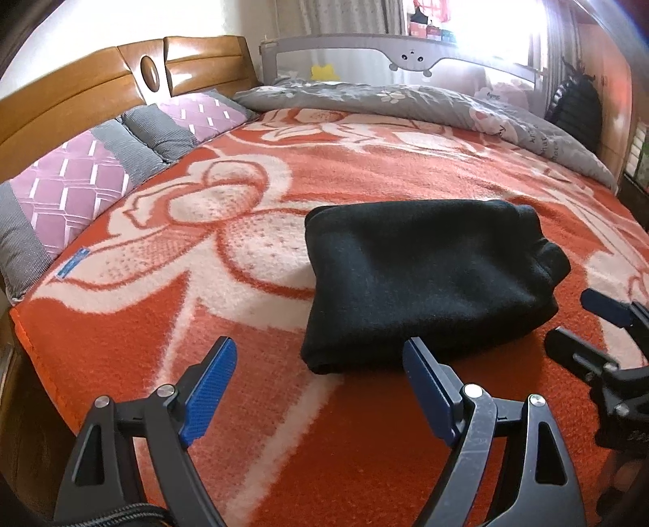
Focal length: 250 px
Question: between the surface at (440, 345) and the surface at (189, 260) which is further from camera
Answer in a sentence.
Answer: Comparing the surface at (440, 345) with the surface at (189, 260), the object at greater depth is the surface at (189, 260).

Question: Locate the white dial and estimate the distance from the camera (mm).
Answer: This image doesn't seem to have a white dial in it.

Question: Locate the grey quilt with one point.
Answer: (405, 101)

Question: What's nearer the camera in this picture, the surface at (244, 319) or the surface at (321, 58)? Answer in a sentence.
Answer: Between the surface at (244, 319) and the surface at (321, 58), the one more in the foreground is the surface at (244, 319).

